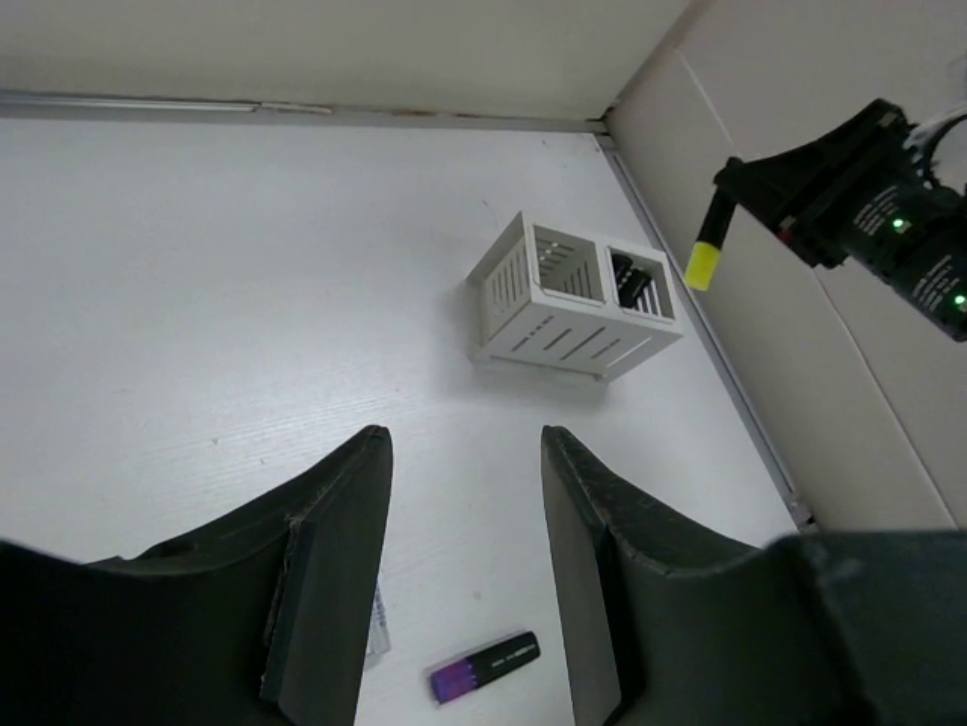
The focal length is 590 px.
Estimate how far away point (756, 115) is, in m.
0.78
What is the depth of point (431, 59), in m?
0.69
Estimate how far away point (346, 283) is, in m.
0.60
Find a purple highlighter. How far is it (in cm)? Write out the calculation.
Pixel: (494, 661)
Edges: (432, 690), (537, 643)
Apparent size = sqrt((537 - 432)^2 + (690 - 643)^2) = 115 px
Actual size: about 10.4 cm
Distance = focal length * actual size / apparent size = 590 * 10.4 / 115 = 53.4 cm
